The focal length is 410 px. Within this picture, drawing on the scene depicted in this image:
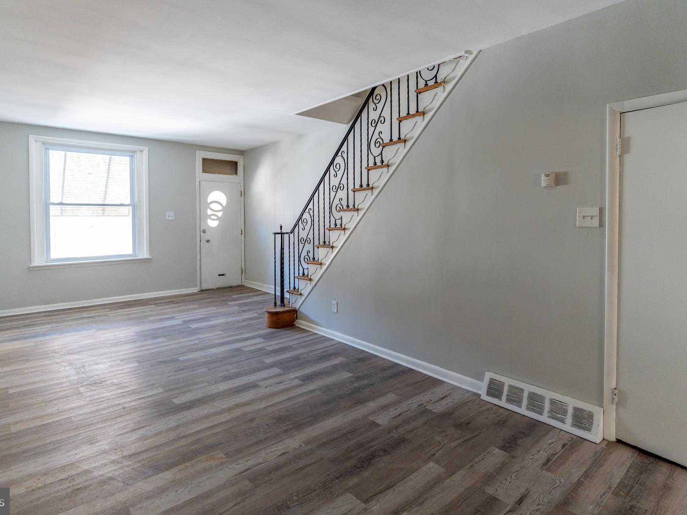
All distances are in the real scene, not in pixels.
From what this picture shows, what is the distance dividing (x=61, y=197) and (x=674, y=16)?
7105 millimetres

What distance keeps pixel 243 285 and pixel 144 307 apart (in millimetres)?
2077

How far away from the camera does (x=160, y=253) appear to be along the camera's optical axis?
7.01m

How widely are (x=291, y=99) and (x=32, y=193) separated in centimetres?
412

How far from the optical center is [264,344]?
4.43m

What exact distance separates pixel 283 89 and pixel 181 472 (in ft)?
10.8

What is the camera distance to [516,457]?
228 centimetres

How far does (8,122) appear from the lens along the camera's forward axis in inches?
219

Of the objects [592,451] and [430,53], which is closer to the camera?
[592,451]

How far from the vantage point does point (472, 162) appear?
10.3 ft

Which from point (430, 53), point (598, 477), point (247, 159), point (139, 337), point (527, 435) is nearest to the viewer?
point (598, 477)

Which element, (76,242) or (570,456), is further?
(76,242)

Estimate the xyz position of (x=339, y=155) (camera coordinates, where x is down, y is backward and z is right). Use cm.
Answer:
(-131, -522, -4)

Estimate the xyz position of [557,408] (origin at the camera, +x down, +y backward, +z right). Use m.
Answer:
(1.00, -2.63, 1.41)

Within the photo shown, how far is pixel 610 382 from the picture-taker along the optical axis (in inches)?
95.3

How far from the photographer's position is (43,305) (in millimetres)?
5956

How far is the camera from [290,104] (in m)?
4.45

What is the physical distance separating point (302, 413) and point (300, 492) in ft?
2.75

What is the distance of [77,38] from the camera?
2.87m

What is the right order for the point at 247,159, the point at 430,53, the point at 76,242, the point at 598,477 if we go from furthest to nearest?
the point at 247,159 → the point at 76,242 → the point at 430,53 → the point at 598,477

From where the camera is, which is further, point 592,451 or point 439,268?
point 439,268

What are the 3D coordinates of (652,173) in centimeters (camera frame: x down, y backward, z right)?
(-48, -224, 175)

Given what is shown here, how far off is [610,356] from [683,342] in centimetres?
37
